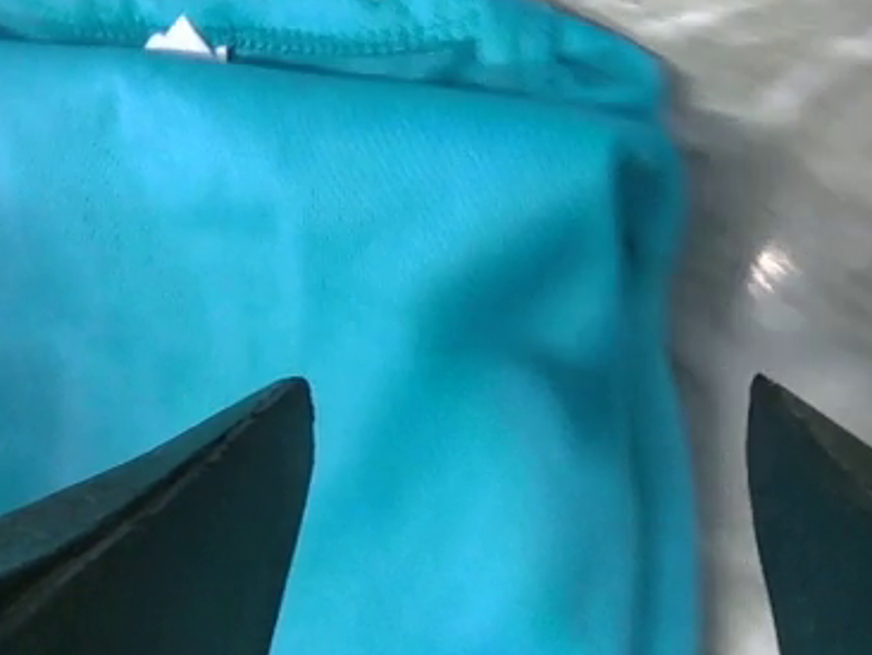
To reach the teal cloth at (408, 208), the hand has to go left.
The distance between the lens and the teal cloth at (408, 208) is 16.0cm.
